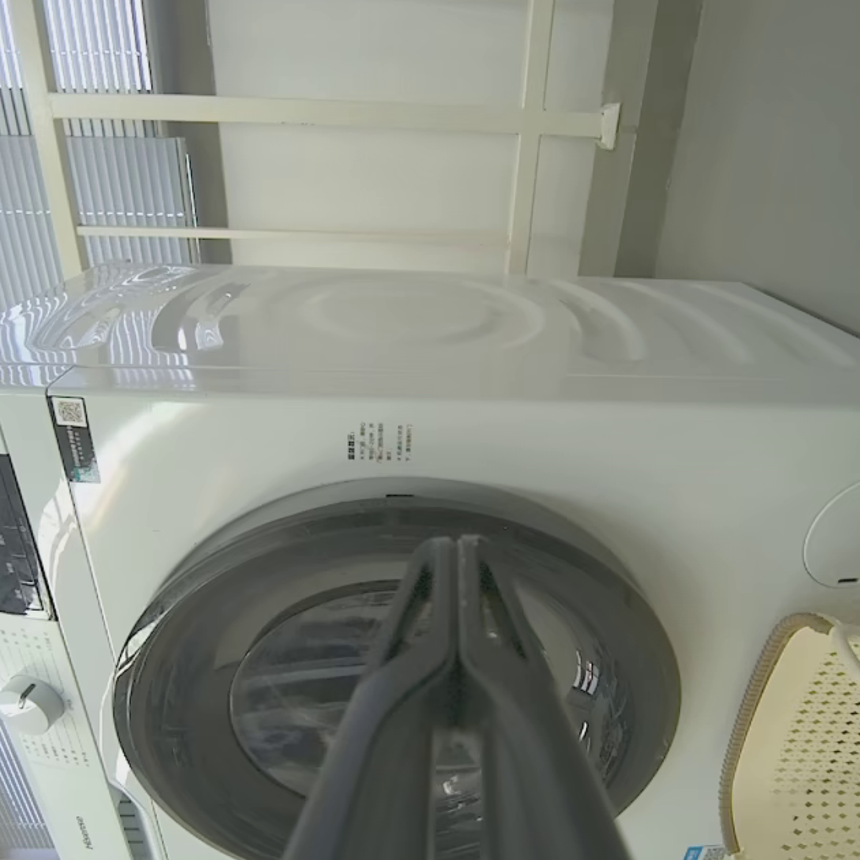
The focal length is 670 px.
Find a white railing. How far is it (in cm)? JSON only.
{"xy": [529, 121], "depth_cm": 101.9}
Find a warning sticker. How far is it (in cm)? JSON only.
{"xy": [705, 857], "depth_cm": 69.6}
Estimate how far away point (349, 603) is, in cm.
50.5
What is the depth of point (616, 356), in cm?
49.5
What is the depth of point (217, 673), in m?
0.53
